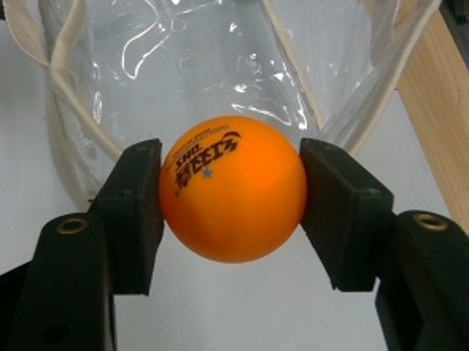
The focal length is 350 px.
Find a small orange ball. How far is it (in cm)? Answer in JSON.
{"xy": [232, 185], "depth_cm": 8.7}
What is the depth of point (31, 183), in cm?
33.6
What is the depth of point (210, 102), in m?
0.355
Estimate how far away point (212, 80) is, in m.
0.362
